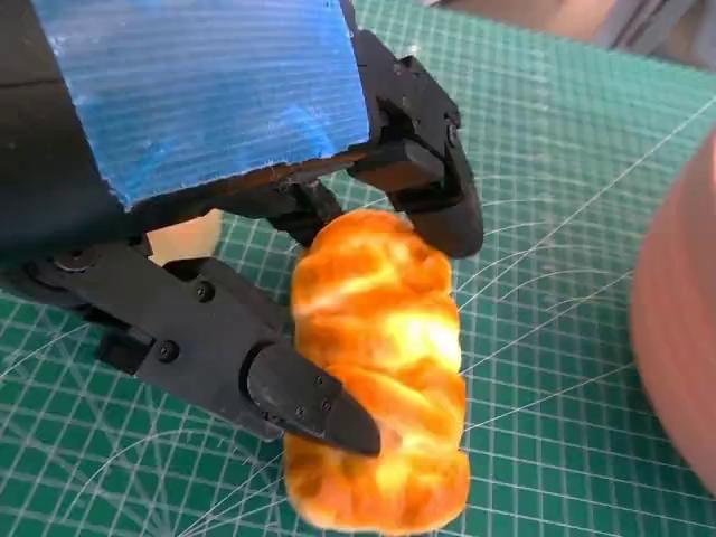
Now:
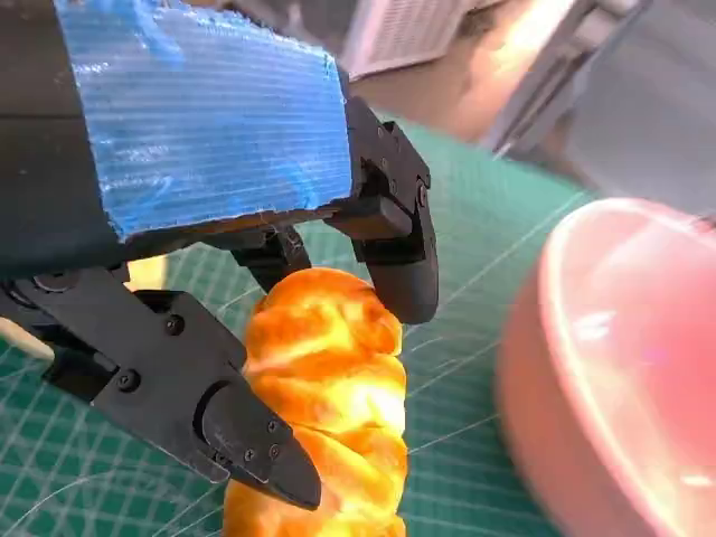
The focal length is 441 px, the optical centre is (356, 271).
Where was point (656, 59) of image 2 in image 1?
out of view
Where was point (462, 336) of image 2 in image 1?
[576, 272]
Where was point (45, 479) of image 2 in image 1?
[115, 434]
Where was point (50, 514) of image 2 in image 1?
[123, 471]
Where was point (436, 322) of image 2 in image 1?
[543, 257]
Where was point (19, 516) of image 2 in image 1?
[92, 472]
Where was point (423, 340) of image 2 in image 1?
[523, 280]
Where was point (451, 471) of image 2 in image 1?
[568, 435]
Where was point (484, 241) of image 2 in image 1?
[601, 156]
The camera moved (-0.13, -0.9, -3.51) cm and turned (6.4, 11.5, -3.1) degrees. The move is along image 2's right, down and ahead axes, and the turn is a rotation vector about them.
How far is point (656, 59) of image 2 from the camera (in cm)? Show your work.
In image 1: out of view, so can't triangulate
Estimated depth ≈ 75.7 cm
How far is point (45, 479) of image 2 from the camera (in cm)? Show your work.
In image 1: (115, 434)
Lens distortion: small
Corrected for the turn = (115, 434) rotated by (-6.4, -11.5, 3.1) degrees = (-47, 505)
Parallax in x = -47 − 45 = -92 px
Pixels from centre = -47 − 356 = -403 px
Depth = (focal length × move right − pixels from centre × move ahead) ÷ parallax = (441 × (-0.13) − (-403) × (-3.51)) ÷ (-92) = (-57.33 − 1414.53) ÷ (-92) = -1471.86 ÷ (-92) = 16.0 cm
